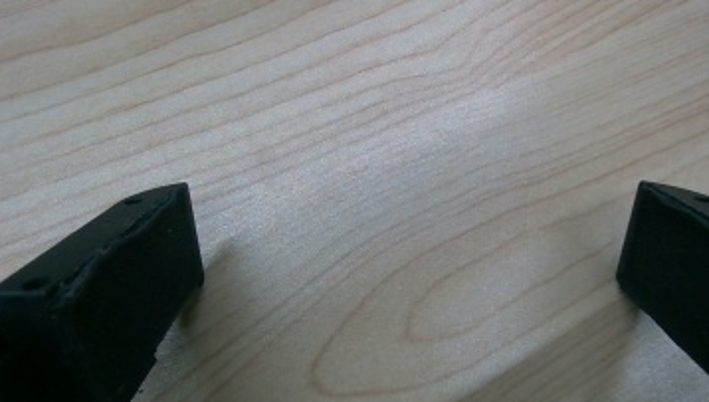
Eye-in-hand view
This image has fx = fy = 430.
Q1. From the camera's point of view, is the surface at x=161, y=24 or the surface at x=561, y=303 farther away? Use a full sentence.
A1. Of the surface at x=561, y=303 and the surface at x=161, y=24, the more distant from the viewpoint is the surface at x=161, y=24.

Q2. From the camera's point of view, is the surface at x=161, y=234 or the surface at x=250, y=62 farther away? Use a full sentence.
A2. Of the surface at x=250, y=62 and the surface at x=161, y=234, the more distant from the viewpoint is the surface at x=250, y=62.

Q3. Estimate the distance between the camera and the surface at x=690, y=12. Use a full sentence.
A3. The estimated depth of the surface at x=690, y=12 from the camera is 12.1 cm.

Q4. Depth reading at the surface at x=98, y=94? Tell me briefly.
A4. The surface at x=98, y=94 sits 11.5 cm from the camera.

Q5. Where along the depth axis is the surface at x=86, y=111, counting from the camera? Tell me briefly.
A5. The depth of the surface at x=86, y=111 is 11.3 cm.

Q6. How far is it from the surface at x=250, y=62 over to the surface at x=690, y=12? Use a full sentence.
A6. Between the surface at x=250, y=62 and the surface at x=690, y=12, the distance is 12.8 cm.

